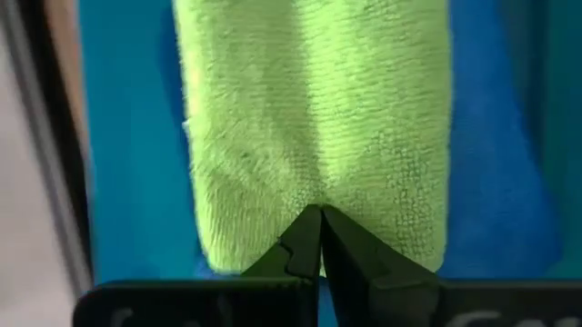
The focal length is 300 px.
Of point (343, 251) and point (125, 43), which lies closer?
point (343, 251)

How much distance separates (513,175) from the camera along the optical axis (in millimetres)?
116

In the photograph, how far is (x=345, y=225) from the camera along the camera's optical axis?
0.086 metres

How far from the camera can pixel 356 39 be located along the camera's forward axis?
3.96 inches

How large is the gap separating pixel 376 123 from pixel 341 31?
0.112 feet

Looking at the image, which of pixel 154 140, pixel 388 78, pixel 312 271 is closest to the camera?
pixel 312 271

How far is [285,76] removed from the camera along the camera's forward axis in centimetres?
10.7

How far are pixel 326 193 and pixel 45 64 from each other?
0.664 ft

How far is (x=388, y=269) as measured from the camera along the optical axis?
0.061 m

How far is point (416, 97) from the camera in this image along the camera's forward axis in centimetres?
10.1

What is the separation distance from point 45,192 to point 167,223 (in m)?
0.121

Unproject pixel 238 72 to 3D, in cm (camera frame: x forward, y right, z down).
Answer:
(10.5, -2.0, -3.4)

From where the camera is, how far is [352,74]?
0.103 meters

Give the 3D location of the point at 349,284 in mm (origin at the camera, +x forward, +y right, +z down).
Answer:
(69, 13, 28)

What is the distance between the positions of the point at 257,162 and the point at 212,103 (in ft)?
0.088

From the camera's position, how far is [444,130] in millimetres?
105

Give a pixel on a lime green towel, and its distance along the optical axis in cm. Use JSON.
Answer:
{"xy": [318, 119], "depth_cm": 10.8}

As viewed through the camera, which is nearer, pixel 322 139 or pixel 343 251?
pixel 343 251
